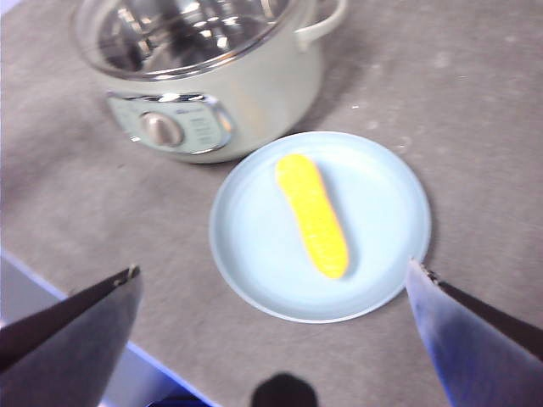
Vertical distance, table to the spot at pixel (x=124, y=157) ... 0.0 centimeters.
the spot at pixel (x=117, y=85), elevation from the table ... 11.9 centimeters.
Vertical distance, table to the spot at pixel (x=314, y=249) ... 3.1 centimeters.
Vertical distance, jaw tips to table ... 20.6 centimeters.
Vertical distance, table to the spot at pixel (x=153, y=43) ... 6.8 centimeters.
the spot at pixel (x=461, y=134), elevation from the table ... 0.0 centimeters.
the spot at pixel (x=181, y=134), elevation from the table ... 7.6 centimeters.
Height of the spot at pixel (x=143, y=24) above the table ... 9.1 centimeters.
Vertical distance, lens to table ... 33.2 centimeters.
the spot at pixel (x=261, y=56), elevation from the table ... 12.4 centimeters.
